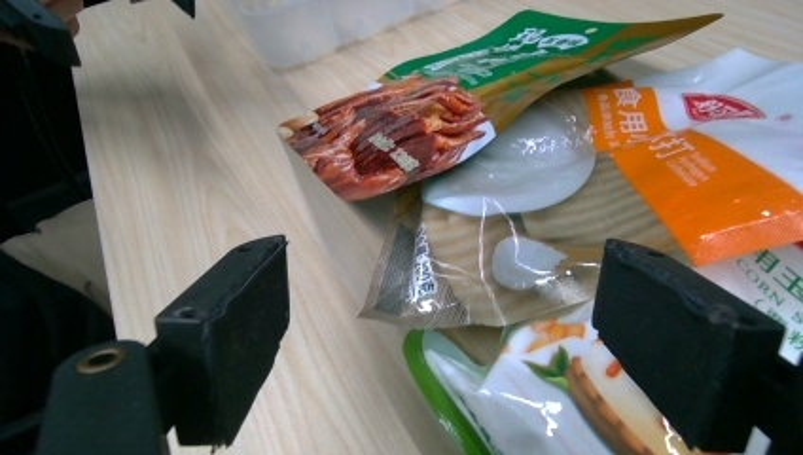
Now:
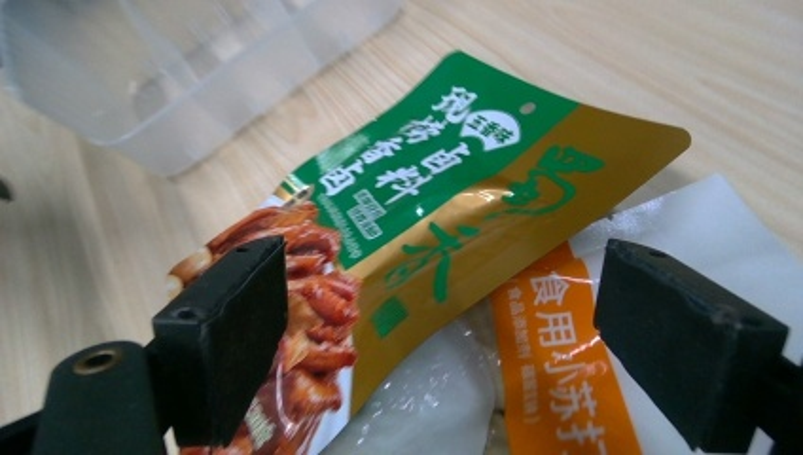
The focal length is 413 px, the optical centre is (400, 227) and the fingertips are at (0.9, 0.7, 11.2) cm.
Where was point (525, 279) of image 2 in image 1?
[610, 89]
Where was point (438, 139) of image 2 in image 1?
[518, 51]
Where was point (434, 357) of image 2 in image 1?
[544, 131]
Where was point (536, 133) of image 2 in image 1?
[601, 38]
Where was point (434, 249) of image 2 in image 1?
[534, 81]
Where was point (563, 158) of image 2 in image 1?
[627, 42]
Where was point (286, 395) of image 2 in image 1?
[431, 144]
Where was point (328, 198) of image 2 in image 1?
[434, 71]
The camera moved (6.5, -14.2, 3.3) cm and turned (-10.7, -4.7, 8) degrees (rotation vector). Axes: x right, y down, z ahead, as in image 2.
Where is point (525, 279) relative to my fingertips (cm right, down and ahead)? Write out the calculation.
Match in image 1: (610, 89)
Lens distortion: small
With the camera's turn undone = (610, 89) rotated by (10.7, 4.7, -8) degrees = (647, -49)
Shift in y = -49 − 279 = -328 px
Pixels from centre = -49 − 227 = -276 px
Depth = (focal length × move down − pixels from centre × move ahead) ÷ shift = (413 × (-14.2) − (-276) × 3.3) ÷ (-328) = (-5864.6 − (-910.8)) ÷ (-328) = -4953.8 ÷ (-328) = 15.1 cm
Right of the camera = (x − centre x) × depth ÷ focal length = (525 − 400) × 15.1 ÷ 413 = 4.6 cm
Down from the camera = (y − centre y) × depth ÷ focal length = (279 − 227) × 15.1 ÷ 413 = 1.9 cm
From the fingertips = (right, down, depth) − fingertips = (4.6, 1.9, 15.1) − (0.9, 0.7, 11.2) = (3.7, 1.2, 3.9) cm
Is that point where the fingertips would close? no
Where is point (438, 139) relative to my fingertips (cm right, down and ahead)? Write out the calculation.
Match in image 1: (518, 51)
Lens distortion: small
With the camera's turn undone = (518, 51) rotated by (10.7, 4.7, -8) degrees = (536, -76)
Shift in y = -76 − 139 = -215 px
Pixels from centre = -76 − 227 = -303 px
Depth = (focal length × move down − pixels from centre × move ahead) ÷ shift = (413 × (-14.2) − (-303) × 3.3) ÷ (-215) = (-5864.6 − (-999.9)) ÷ (-215) = -4864.7 ÷ (-215) = 22.6 cm
Right of the camera = (x − centre x) × depth ÷ focal length = (438 − 400) × 22.6 ÷ 413 = 2.1 cm
Down from the camera = (y − centre y) × depth ÷ focal length = (139 − 227) × 22.6 ÷ 413 = -4.8 cm
From the fingertips = (right, down, depth) − fingertips = (2.1, -4.8, 22.6) − (0.9, 0.7, 11.2) = (1.2, -5.5, 11.4) cm
Is that point where the fingertips would close? no
